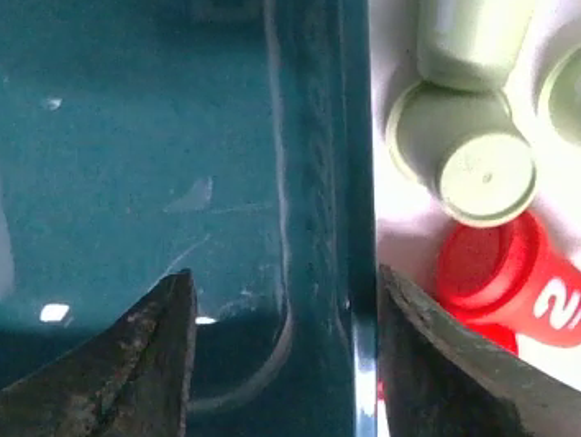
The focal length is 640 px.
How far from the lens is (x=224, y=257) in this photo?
0.202m

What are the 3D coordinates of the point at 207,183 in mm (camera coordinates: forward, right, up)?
(192, -25, 11)

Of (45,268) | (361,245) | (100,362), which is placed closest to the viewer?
(100,362)

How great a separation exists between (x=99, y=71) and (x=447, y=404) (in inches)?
5.30

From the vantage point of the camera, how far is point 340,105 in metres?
0.131

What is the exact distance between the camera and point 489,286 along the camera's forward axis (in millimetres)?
177

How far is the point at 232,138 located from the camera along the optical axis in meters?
0.187

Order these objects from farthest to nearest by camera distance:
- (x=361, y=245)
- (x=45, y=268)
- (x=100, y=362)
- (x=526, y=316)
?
(x=45, y=268) > (x=526, y=316) > (x=361, y=245) > (x=100, y=362)

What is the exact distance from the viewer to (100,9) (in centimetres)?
17.2

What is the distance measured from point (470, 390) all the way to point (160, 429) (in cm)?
4.7

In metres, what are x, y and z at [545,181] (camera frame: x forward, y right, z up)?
(0.199, 0.077, 0.011)

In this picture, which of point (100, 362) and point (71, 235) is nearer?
point (100, 362)

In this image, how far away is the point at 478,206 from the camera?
0.523 ft

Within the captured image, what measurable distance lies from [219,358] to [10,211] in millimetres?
83

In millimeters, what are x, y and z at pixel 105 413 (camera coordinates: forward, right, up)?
(75, -22, -23)

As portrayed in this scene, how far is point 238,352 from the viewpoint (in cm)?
21.5

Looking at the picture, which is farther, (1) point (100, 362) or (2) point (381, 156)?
(2) point (381, 156)

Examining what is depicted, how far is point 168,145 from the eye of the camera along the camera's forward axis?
18.8cm

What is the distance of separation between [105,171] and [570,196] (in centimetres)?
14.2

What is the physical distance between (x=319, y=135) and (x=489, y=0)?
0.051 metres

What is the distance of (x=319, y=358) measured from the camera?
194mm

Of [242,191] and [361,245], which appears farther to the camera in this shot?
[242,191]

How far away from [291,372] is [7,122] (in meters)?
0.116
